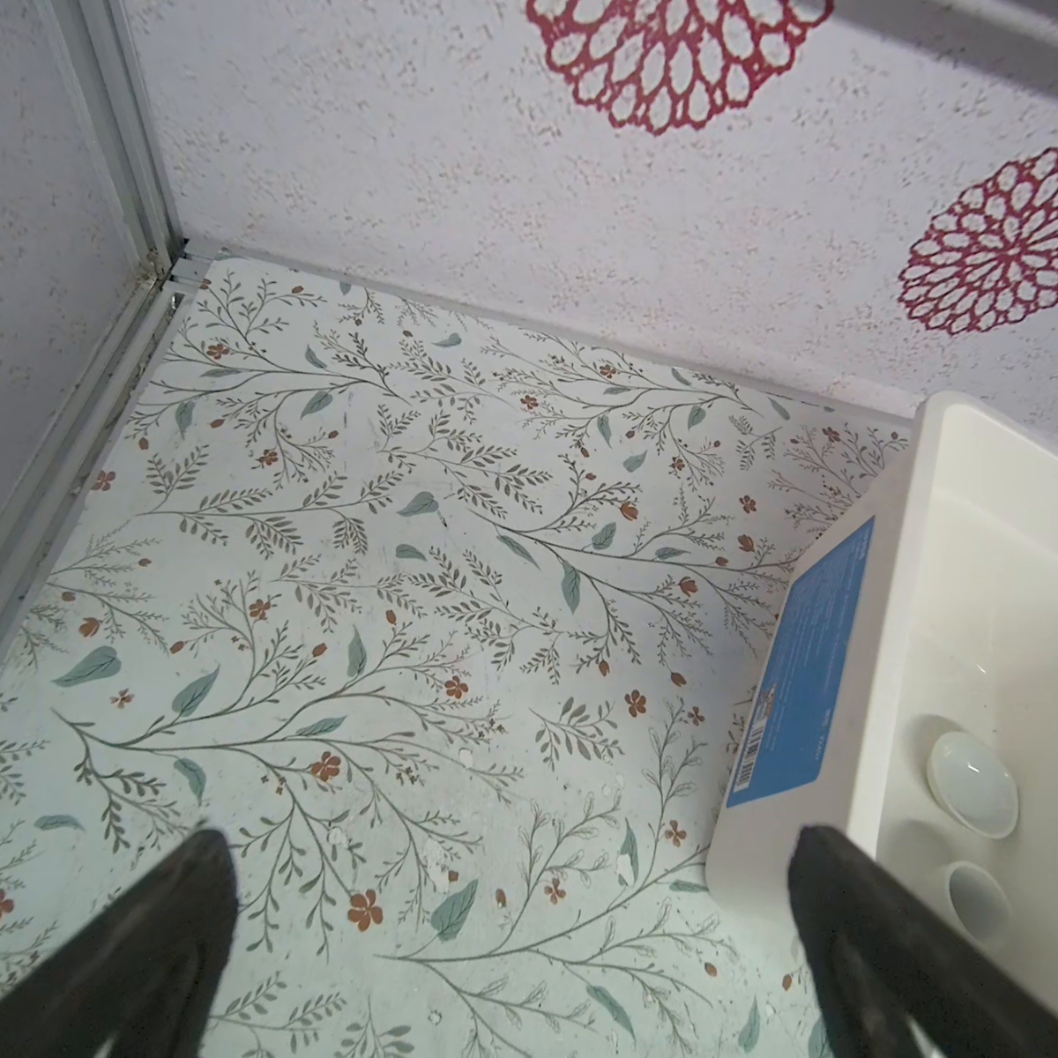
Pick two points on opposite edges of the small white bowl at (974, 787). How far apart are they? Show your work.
Real span ~ 5.6 cm
Opposite edges: (951, 815), (997, 756)
Apparent span = sqrt((997 - 951)**2 + (815 - 756)**2) = 75 px
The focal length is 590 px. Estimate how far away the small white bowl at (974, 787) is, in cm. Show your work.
Distance from the camera = focal length * real span / apparent span = 590 * 5.6 / 75 = 44.1 cm
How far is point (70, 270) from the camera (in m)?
0.466
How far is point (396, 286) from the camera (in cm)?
58.8
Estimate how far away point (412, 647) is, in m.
0.403
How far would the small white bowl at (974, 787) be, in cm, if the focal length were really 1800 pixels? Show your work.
Distance from the camera = focal length * real span / apparent span = 1800 * 5.6 / 75 = 134.4 cm
